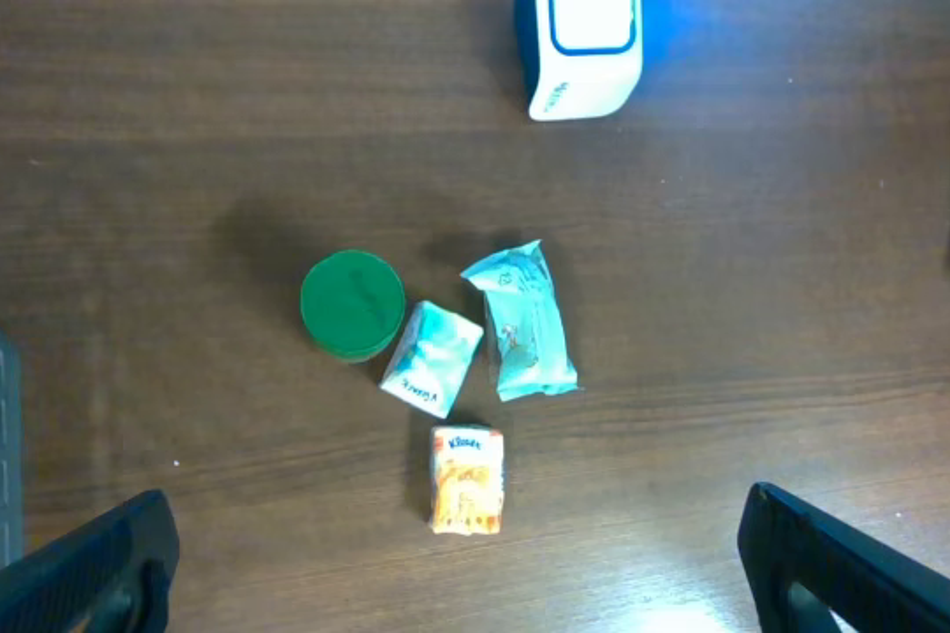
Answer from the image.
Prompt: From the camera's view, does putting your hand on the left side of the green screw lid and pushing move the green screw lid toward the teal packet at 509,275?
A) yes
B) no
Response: A) yes

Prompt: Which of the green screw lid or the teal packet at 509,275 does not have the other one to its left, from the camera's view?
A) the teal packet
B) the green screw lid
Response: B) the green screw lid

